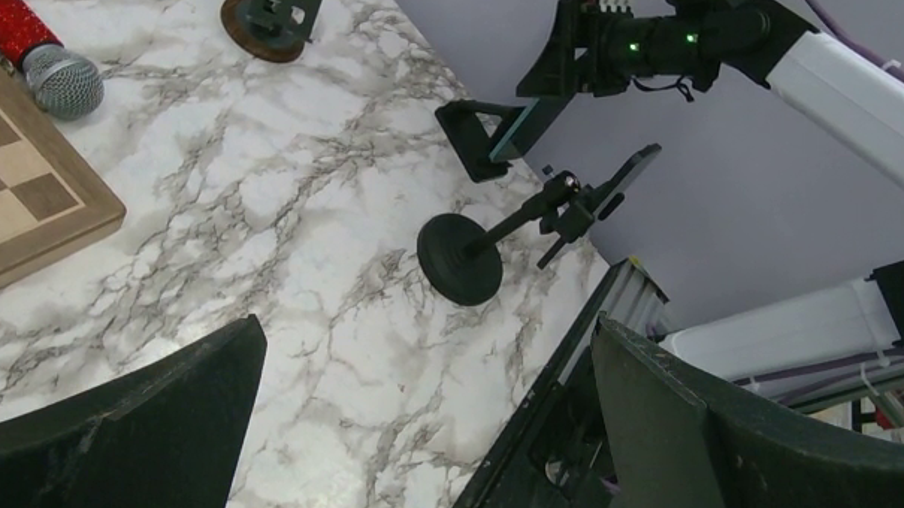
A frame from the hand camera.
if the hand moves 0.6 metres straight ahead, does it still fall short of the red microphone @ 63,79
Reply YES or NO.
NO

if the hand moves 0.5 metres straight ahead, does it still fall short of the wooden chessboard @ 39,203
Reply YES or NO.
NO

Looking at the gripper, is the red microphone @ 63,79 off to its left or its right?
The answer is left.

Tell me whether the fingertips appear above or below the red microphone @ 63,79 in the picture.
In the picture, the fingertips are below the red microphone @ 63,79.

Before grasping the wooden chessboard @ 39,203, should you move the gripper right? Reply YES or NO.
NO

